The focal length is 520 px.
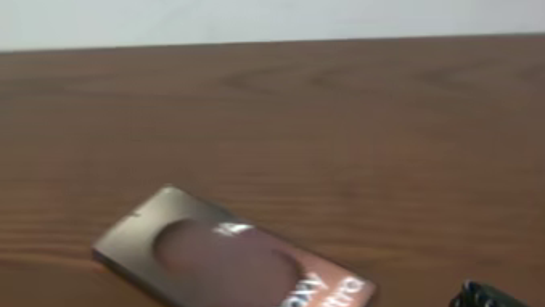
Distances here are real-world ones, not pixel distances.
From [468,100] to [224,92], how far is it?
0.735 feet

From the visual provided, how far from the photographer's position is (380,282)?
31.4cm

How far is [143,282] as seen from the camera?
0.993ft

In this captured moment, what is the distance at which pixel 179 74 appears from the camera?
0.541 m

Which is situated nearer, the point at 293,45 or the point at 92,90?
the point at 92,90

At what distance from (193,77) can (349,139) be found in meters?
0.185

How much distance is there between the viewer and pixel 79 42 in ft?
1.987

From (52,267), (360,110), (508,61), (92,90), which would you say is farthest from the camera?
(508,61)

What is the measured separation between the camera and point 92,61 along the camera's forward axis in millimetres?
572

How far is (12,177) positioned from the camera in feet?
1.297

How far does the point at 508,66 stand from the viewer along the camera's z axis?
0.544 metres

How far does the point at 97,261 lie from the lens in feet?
1.061

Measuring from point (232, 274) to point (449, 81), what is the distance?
319 mm

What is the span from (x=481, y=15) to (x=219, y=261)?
447 mm

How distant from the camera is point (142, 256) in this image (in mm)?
317

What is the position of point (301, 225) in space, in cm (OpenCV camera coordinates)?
(1.8, 4.7, 35.2)

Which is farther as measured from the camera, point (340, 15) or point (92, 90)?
point (340, 15)

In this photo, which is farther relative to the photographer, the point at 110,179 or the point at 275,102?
the point at 275,102

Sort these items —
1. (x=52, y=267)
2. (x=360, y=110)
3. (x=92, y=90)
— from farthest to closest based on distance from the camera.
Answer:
(x=92, y=90), (x=360, y=110), (x=52, y=267)

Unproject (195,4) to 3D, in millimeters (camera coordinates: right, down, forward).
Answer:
(-89, -171, 583)

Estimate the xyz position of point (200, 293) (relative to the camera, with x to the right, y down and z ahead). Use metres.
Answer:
(-0.042, 0.079, 0.298)

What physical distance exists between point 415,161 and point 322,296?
159 mm

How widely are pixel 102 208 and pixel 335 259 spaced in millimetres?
166
